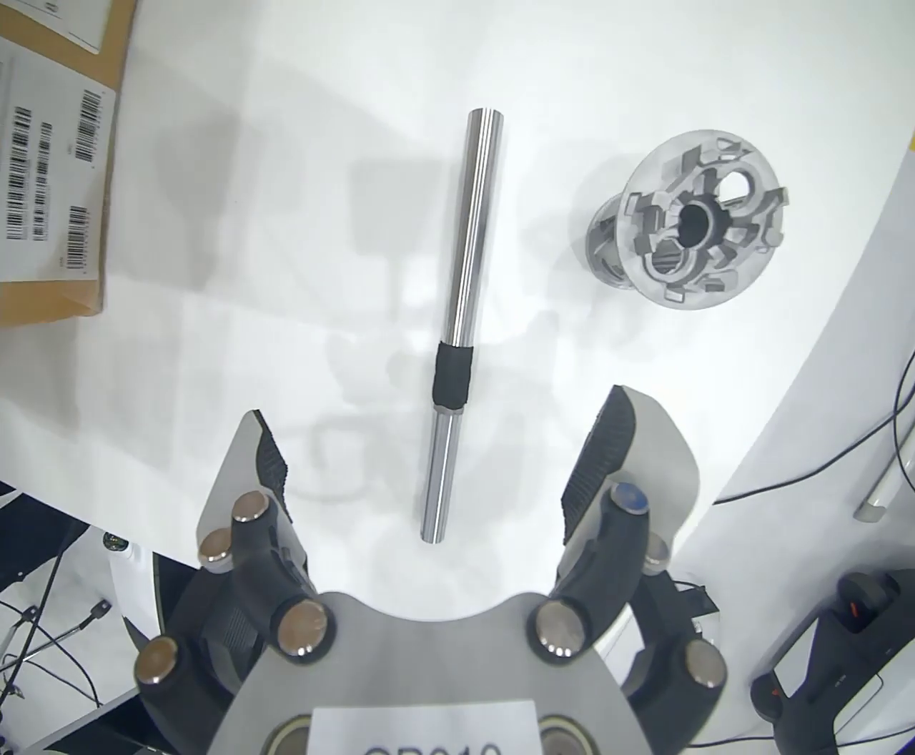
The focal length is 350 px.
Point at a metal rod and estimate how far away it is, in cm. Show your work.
Location: (465, 286)
Opposite edges: (431, 543), (486, 108)
Apparent size = √((486 − 431)² + (543 − 108)²) = 438 px
Physical size ≈ 23.0 cm
Depth = focal length × physical size / apparent size = 350 × 23.0 / 438 = 18.4 cm
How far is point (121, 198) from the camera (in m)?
0.181
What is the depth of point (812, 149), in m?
0.150
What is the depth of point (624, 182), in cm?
16.3
